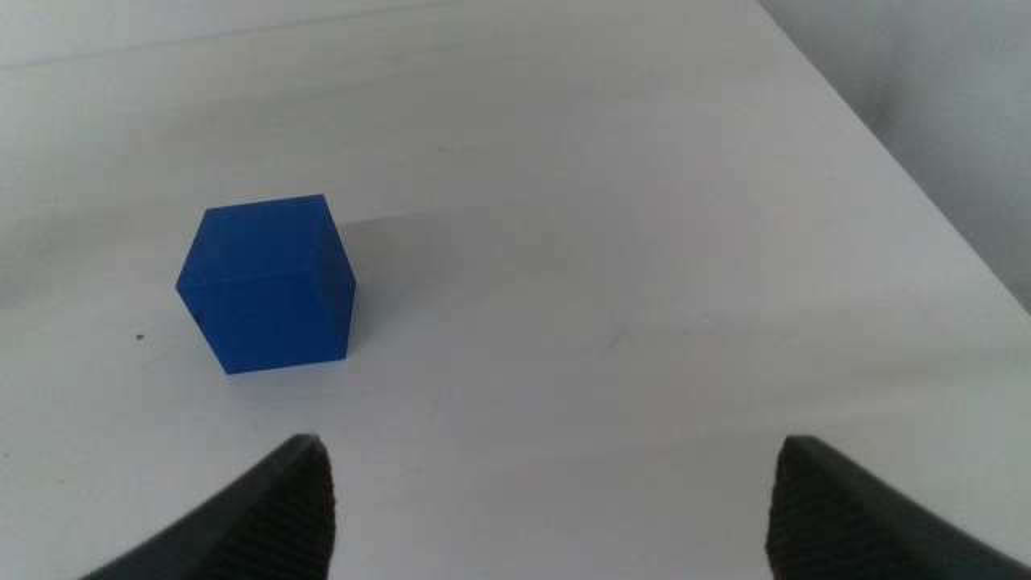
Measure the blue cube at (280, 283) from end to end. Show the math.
Actual span ≈ 7.3 cm
Edge pixels: (180, 297), (351, 274)
Apparent span = √((351 − 180)² + (297 − 274)²) = 173 px
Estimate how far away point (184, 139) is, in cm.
46.7
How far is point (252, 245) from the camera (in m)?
0.286
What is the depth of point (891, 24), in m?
0.560
